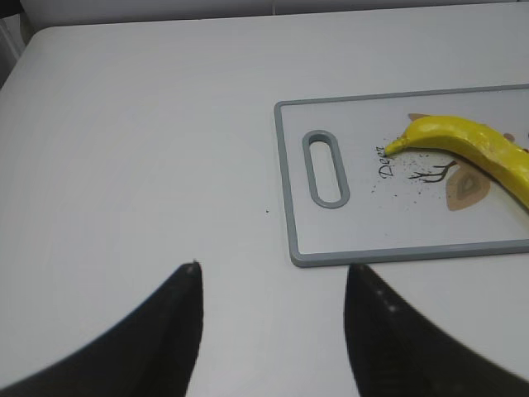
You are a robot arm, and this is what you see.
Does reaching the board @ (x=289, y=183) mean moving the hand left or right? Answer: Right.
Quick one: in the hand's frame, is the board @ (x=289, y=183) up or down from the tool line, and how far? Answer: Move 7.4 cm down.
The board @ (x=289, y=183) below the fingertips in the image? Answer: No.
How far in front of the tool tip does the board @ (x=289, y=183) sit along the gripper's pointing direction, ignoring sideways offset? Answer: It's 30.2 cm.
